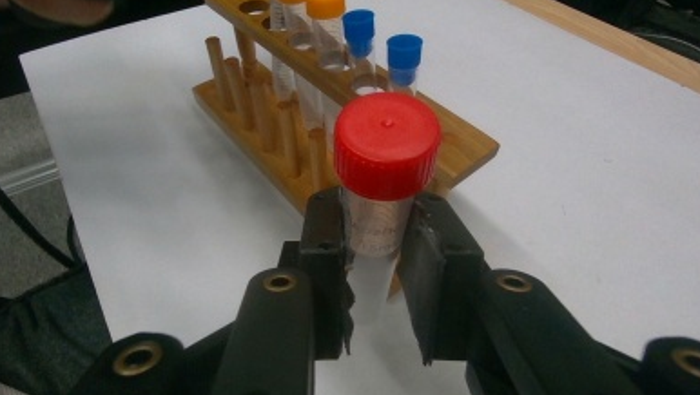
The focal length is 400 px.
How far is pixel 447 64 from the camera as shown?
0.390 meters

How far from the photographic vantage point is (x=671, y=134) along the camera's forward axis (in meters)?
0.331

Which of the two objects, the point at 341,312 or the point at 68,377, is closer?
the point at 341,312

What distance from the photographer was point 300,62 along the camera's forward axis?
0.234m

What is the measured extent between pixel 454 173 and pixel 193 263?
16.5 centimetres

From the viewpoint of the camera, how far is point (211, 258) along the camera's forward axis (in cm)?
24.3

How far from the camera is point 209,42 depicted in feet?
0.875

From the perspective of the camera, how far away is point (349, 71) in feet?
0.735

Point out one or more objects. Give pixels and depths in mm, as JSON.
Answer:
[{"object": "wooden peg rack", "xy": [459, 147], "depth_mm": 189}, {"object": "red screw cap", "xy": [385, 151], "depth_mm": 62}]

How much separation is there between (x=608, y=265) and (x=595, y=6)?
1.529 m

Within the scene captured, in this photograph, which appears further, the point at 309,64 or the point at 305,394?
the point at 309,64

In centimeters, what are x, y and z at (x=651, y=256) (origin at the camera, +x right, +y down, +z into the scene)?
(19.1, 3.8, 25.6)

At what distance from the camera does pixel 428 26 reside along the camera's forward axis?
43.6 centimetres

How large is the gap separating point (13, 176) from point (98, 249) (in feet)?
3.911

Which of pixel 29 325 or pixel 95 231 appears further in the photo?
pixel 29 325

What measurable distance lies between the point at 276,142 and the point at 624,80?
1.097 feet

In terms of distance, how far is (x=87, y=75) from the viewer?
0.360m

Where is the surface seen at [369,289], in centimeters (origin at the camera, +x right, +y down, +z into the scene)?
(0.5, 2.5, 10.7)
